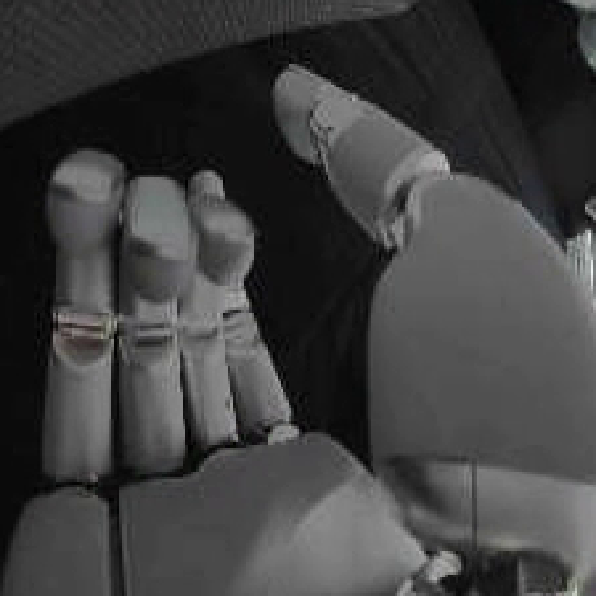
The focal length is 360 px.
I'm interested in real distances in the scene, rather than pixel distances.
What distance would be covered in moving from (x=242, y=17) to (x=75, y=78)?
0.168m

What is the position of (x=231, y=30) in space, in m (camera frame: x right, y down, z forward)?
(-0.067, -0.211, 0.307)

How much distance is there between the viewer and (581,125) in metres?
1.913

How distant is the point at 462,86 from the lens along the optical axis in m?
1.689

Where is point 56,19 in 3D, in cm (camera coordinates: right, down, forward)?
(-13.8, -12.0, 14.6)

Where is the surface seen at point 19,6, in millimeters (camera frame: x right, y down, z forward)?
(-142, -111, 119)

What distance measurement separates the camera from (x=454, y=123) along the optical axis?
157.3 cm

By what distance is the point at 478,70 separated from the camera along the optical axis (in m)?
1.844

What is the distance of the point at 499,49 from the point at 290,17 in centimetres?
249.5

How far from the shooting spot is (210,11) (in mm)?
251

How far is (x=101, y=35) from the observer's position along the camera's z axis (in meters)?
0.187

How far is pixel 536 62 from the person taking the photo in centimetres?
190.9

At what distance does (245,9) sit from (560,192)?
2920mm

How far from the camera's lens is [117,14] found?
7.12 inches

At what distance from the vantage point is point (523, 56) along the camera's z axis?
1952 millimetres
